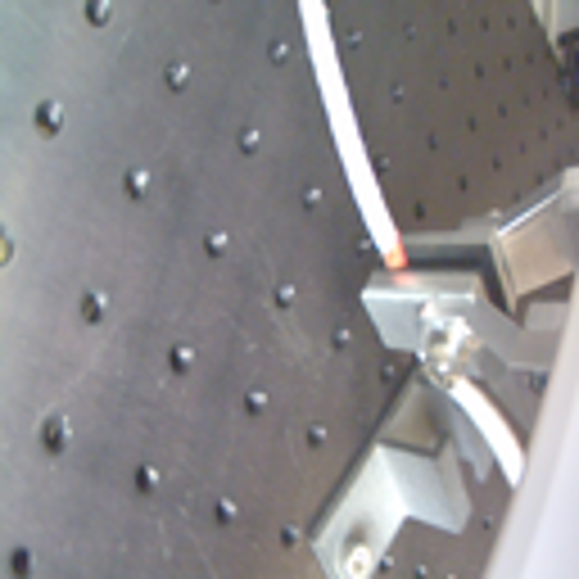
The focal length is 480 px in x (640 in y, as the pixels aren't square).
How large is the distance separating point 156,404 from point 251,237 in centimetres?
4.5

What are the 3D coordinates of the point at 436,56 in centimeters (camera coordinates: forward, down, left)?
(19.5, -7.8, -6.6)

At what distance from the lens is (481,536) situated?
0.206m

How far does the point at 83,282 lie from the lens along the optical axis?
4.26 inches

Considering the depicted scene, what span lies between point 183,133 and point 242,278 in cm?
3.4

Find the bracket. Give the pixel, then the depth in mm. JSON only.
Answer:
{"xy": [409, 486], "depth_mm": 150}

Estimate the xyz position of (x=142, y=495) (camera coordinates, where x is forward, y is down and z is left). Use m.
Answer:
(0.115, 0.039, 0.037)

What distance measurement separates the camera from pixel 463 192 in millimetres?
203

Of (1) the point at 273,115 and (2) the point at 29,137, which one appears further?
(1) the point at 273,115

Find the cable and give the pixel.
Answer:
(341, 115)

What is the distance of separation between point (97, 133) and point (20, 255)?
0.096 feet

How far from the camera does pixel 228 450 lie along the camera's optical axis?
0.131 m

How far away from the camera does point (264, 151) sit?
140 millimetres

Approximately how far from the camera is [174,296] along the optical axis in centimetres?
12.2

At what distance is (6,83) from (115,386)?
0.199 feet

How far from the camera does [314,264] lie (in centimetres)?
15.1

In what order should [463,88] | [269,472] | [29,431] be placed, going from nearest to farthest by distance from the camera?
[29,431] < [269,472] < [463,88]

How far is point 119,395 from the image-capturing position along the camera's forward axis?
0.370 ft

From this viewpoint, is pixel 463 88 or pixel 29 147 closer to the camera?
pixel 29 147
